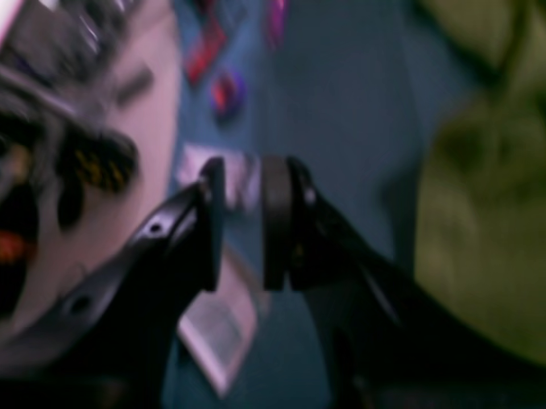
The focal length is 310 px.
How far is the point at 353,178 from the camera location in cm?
26.2

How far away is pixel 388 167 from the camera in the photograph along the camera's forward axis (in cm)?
24.6

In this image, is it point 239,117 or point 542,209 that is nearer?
point 542,209

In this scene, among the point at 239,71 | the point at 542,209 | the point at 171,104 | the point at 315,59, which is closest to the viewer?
the point at 542,209

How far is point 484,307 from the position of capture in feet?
0.608

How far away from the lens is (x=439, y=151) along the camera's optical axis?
0.742ft

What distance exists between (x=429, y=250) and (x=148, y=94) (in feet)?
1.767

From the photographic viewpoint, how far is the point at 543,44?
0.672ft

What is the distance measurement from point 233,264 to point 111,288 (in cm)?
25.0

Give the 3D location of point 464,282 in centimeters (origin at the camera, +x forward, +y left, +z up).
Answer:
(19.5, -11.7, -4.8)

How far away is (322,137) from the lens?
0.293 meters

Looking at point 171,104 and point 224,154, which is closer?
point 224,154

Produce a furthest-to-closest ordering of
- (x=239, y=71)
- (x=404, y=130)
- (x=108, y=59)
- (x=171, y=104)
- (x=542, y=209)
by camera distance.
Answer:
(x=108, y=59)
(x=171, y=104)
(x=239, y=71)
(x=404, y=130)
(x=542, y=209)

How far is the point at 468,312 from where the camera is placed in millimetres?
189

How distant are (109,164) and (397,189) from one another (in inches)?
16.37

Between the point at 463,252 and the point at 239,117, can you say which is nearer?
the point at 463,252

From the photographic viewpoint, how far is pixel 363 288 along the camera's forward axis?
6.9 cm

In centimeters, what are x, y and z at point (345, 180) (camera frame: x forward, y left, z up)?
(26.6, -6.0, 2.0)

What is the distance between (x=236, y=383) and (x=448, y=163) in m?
0.246

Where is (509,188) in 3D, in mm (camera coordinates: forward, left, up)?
(196, -143, 9)

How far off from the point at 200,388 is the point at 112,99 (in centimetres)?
61.3

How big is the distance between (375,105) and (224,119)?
19.6cm

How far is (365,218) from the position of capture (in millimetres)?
245
